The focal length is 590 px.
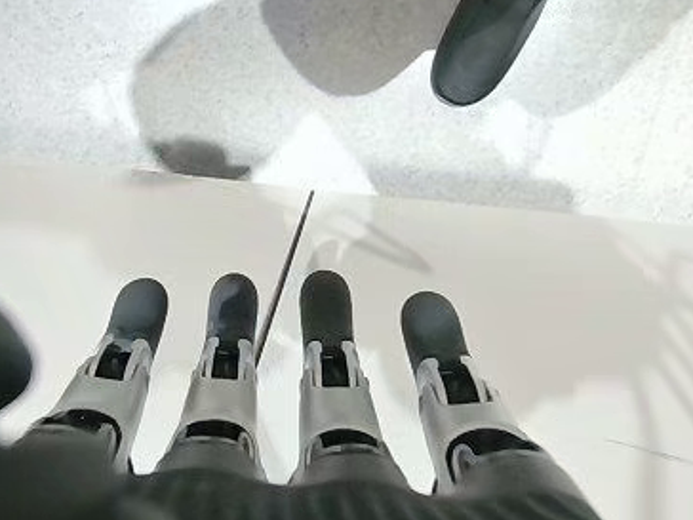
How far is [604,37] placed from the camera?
0.575 metres

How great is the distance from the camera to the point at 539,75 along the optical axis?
22.76 inches

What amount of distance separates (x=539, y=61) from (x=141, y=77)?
0.364 meters

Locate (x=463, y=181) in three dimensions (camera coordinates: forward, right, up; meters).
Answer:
(0.586, 0.105, 0.073)

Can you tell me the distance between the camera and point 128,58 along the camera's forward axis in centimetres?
55.4

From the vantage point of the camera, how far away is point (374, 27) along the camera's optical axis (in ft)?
1.829

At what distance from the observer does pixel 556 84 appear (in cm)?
58.0

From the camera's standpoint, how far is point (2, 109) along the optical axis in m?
0.559

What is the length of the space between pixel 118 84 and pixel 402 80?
0.888 ft

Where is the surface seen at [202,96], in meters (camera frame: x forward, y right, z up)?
(0.564, -0.139, 0.159)

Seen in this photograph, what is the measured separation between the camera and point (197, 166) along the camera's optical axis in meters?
0.576

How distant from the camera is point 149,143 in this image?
1.868 ft

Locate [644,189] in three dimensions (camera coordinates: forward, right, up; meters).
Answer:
(0.591, 0.255, 0.062)

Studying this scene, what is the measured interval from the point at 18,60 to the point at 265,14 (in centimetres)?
24.9

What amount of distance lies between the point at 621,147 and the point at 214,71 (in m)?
0.373

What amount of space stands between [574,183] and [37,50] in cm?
52.2

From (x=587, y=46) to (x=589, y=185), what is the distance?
120 mm

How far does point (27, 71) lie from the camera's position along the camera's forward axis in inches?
21.79
